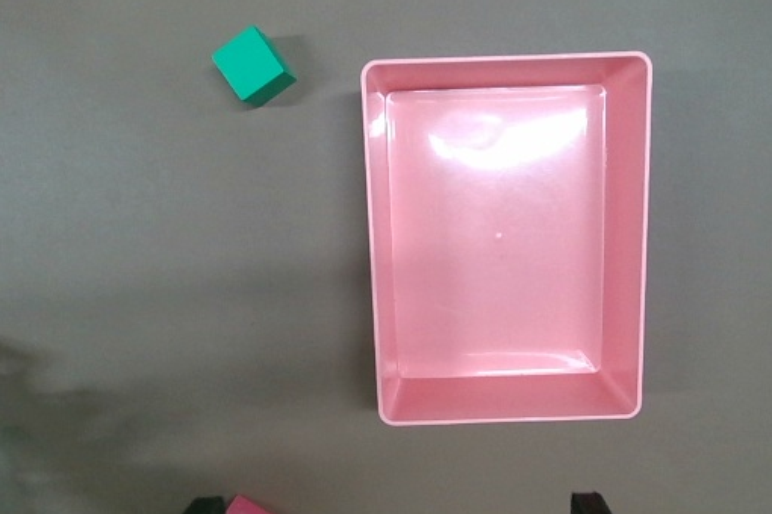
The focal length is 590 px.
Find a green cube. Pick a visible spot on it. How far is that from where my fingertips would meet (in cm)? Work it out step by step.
Where the fingertips would meet: pixel (399, 502), depth ≈ 16.4 cm
Green cube: pixel (247, 61), depth ≈ 53.0 cm
Ahead = object depth − fingertip depth = 53.0 − 16.4 = 36.6 cm
Right of the fingertips ≈ -16.2 cm
Down from the fingertips ≈ -26.8 cm
Straight-line distance = √(ahead² + right² + down²) = √(36.6² + (-16.2)² + (-26.8)²) = 48.2 cm
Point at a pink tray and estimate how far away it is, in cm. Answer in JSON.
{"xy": [510, 162], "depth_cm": 59.4}
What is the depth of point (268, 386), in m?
0.642
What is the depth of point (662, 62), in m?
0.574
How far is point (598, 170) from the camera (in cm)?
59.4
